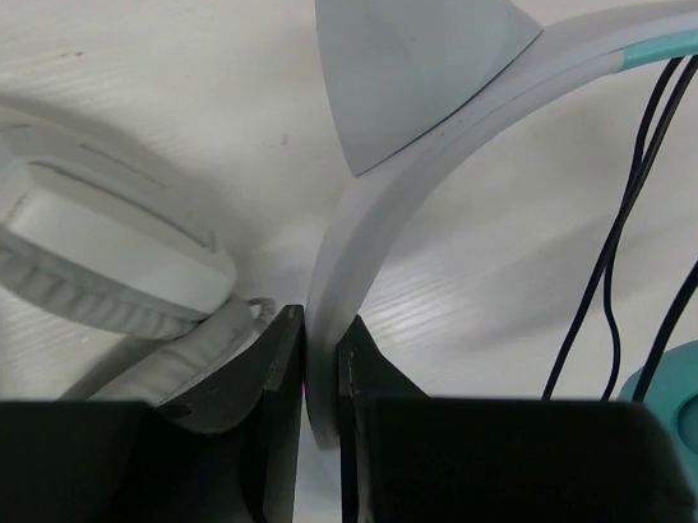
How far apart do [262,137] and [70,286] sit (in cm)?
13.2

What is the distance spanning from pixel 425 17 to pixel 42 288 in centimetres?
15.9

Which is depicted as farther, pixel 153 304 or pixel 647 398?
pixel 153 304

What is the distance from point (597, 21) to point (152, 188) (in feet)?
0.564

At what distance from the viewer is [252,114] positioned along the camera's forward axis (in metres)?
0.269

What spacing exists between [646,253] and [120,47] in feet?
1.201

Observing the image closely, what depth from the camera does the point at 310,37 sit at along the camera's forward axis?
268 millimetres

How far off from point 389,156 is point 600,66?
0.043 metres

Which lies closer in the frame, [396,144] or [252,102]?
[396,144]

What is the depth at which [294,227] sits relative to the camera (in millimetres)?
289

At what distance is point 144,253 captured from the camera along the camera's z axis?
0.190 metres

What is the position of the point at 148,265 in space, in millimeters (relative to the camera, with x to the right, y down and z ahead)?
(-77, 2, 192)

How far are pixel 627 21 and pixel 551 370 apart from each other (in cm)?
31.5

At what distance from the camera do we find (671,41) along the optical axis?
0.093 m

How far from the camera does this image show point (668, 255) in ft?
1.225

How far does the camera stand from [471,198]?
316 millimetres

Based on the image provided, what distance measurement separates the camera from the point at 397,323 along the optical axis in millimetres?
322

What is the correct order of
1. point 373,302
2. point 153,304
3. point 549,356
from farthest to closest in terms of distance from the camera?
point 549,356
point 373,302
point 153,304

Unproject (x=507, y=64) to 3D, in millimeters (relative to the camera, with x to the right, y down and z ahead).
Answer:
(31, -38, 97)

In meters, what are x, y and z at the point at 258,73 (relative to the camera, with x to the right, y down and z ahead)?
(-0.048, -0.100, 0.265)

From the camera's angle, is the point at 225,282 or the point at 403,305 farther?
the point at 403,305

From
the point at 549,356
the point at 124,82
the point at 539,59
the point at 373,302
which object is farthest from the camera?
the point at 549,356

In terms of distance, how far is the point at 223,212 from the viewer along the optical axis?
0.276 meters
